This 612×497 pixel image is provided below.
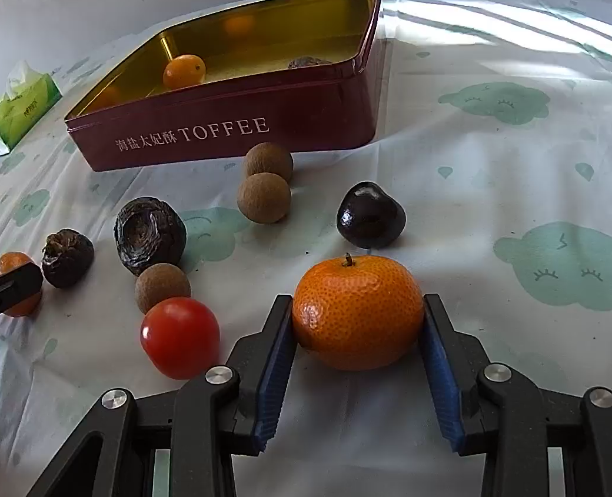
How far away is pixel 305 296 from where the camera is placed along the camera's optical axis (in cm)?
10.8

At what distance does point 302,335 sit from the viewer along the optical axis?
10.7cm

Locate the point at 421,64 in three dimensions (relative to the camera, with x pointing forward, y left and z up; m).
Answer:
(0.235, -0.083, 0.136)

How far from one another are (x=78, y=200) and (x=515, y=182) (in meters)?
0.291

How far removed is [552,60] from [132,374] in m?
0.343

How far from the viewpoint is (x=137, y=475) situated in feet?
0.201

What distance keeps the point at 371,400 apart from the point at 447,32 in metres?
0.309

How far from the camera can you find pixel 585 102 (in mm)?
170

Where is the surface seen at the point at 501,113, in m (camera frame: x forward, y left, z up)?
(0.181, -0.114, 0.079)

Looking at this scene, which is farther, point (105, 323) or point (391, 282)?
point (105, 323)

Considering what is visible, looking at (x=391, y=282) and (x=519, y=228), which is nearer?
(x=391, y=282)

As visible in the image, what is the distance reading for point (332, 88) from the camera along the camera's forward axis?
0.165 m

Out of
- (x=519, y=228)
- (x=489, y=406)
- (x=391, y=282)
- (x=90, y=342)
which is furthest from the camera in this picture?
(x=90, y=342)

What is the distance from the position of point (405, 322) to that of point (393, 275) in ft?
0.047

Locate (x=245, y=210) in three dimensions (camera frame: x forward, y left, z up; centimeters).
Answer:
(16.6, 2.8, 1.7)

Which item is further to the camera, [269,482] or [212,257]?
[212,257]

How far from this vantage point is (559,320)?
0.106 metres

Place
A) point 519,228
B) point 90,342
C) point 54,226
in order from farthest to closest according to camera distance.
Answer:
point 54,226
point 90,342
point 519,228

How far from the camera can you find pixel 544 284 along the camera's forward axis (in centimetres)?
11.6

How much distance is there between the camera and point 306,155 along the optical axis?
19.8 centimetres

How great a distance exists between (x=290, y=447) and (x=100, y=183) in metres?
0.233

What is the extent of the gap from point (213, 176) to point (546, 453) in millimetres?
205

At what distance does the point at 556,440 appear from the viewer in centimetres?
5.9
